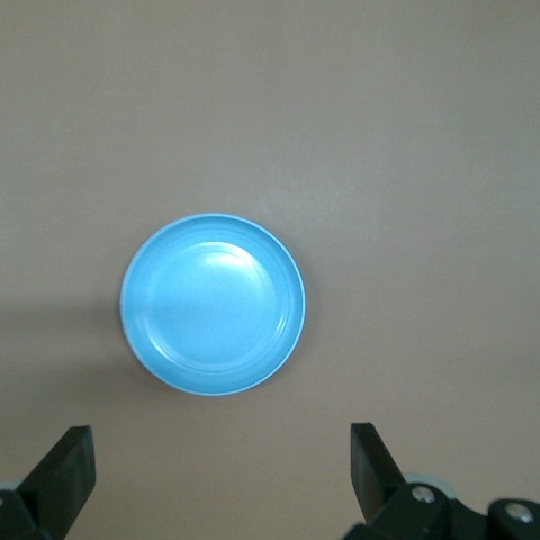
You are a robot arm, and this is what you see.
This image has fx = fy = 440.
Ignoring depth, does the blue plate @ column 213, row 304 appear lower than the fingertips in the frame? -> No.
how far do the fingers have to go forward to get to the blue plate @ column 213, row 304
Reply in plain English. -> Close to 33.0 cm.
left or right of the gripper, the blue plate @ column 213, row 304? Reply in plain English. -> From what I can see, left.
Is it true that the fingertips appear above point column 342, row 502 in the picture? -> Yes.
